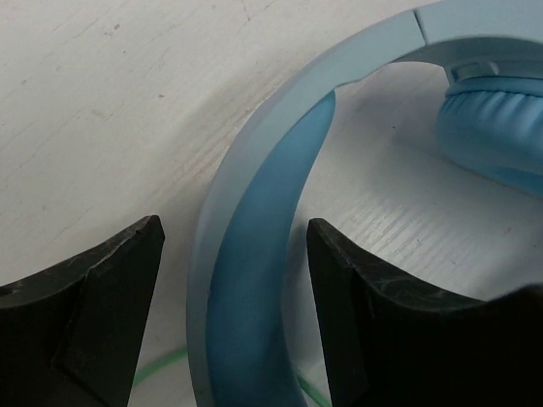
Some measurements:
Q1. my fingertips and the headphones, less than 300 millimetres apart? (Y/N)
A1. Y.

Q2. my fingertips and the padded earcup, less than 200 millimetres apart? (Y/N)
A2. Y.

